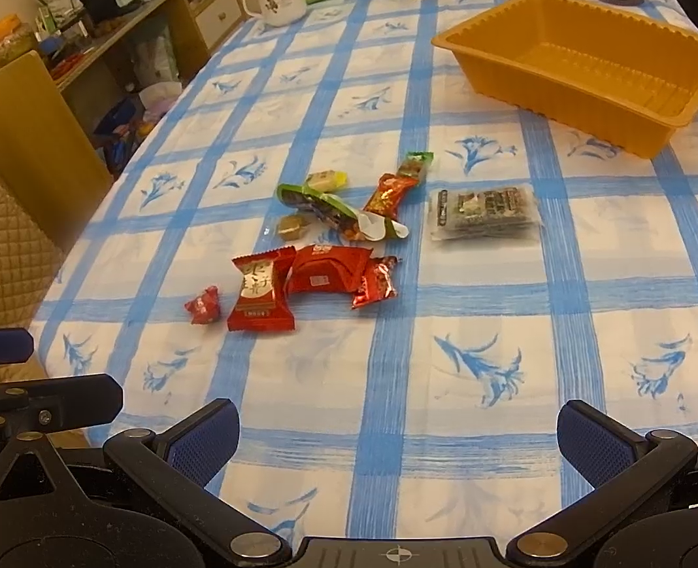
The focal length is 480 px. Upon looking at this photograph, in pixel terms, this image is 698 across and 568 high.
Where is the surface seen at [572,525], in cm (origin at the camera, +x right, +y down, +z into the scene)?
(3.1, 3.4, 5.8)

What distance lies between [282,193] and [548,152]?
0.239 metres

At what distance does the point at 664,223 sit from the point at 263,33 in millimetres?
722

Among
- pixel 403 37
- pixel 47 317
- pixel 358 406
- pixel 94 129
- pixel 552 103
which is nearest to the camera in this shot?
pixel 358 406

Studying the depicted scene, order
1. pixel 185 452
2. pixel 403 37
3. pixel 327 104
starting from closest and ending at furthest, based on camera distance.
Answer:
pixel 185 452
pixel 327 104
pixel 403 37

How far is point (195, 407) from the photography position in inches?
13.22

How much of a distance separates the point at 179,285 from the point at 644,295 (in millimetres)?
377

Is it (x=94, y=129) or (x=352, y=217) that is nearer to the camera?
(x=352, y=217)

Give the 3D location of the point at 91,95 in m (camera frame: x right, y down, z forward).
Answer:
(-0.852, -0.605, 1.359)

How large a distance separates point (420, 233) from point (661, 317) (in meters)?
0.193

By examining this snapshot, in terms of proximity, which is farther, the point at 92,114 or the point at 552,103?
the point at 92,114

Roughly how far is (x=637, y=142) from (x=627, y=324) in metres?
0.181

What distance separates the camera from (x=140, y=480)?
0.072m

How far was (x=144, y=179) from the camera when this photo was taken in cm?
55.7

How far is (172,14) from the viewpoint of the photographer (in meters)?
1.252

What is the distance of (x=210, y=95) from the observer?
662 mm

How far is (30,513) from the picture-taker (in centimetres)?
5.7

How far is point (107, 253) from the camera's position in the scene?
0.487 metres

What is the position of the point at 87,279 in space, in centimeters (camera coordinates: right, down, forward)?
(-28.1, -0.6, 47.1)

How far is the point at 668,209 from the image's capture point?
33.3 cm

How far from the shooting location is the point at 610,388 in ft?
0.869

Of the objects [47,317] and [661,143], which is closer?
[661,143]

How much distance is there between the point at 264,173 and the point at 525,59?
33.6 cm
